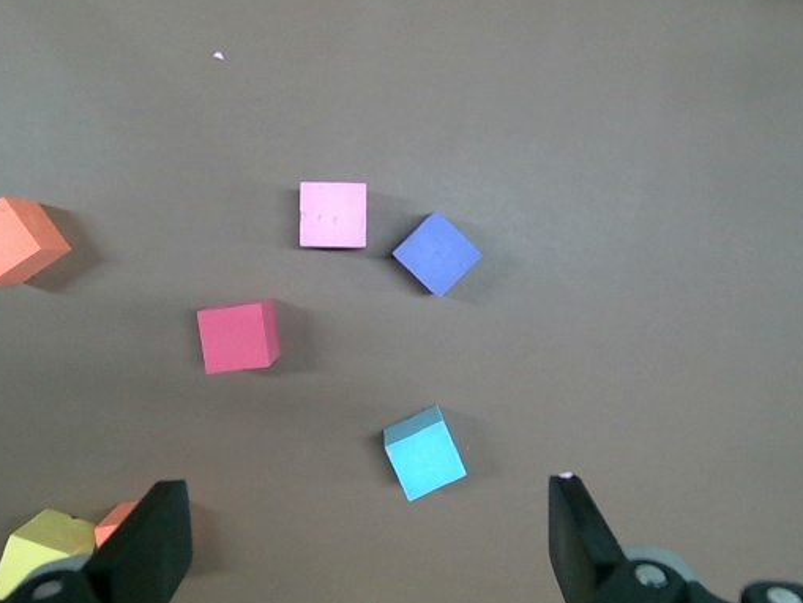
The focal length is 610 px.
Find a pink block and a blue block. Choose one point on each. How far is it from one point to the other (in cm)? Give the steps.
Pink block: at (240, 340), depth ~ 56.0 cm
Blue block: at (436, 253), depth ~ 57.0 cm
Gap in the image plane ~ 19.7 cm
Depth gap = 57.0 - 56.0 = 1.0 cm
Straight-line distance = sqrt(gap in the image plane**2 + depth gap**2) = sqrt(19.7**2 + 1.0**2) = 19.7 cm
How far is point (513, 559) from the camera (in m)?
0.636
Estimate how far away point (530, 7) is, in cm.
62.7
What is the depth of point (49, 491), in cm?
61.6
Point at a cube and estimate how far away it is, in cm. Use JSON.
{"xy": [8, 240], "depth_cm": 55.5}
